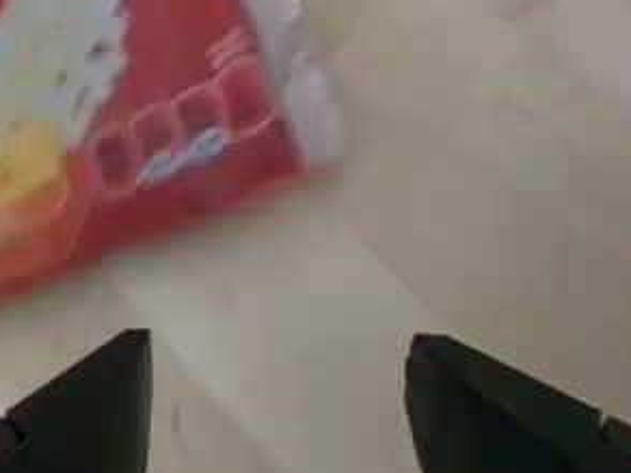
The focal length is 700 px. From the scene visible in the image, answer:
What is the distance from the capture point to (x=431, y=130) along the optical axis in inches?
5.47

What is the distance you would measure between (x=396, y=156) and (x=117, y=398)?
81 millimetres

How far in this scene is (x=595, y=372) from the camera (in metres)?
0.13

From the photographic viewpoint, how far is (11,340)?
0.17m

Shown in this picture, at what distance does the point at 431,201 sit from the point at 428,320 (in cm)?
2.3

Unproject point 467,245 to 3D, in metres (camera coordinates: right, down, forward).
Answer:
(0.028, 0.002, 0.137)

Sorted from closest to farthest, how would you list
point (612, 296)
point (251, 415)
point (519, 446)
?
point (519, 446)
point (612, 296)
point (251, 415)

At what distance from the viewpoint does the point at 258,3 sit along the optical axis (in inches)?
5.47

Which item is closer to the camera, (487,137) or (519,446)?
(519,446)

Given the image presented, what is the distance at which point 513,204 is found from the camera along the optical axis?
0.13 meters

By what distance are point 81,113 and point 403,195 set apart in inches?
2.79

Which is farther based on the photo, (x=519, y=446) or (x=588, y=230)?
(x=588, y=230)

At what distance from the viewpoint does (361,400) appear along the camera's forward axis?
0.14m

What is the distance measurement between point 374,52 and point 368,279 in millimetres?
45

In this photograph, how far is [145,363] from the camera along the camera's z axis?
0.09 meters

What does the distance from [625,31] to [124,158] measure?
96mm

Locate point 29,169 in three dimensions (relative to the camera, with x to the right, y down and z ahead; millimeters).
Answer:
(-65, -15, 151)

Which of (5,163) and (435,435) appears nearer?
(435,435)

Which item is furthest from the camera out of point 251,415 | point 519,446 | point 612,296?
point 251,415

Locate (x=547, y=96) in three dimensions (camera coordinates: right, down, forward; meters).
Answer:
(0.041, -0.025, 0.132)

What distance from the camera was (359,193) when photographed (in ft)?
0.47

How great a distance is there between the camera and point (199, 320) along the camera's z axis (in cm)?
15.4

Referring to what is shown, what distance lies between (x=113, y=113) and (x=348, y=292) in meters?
0.06
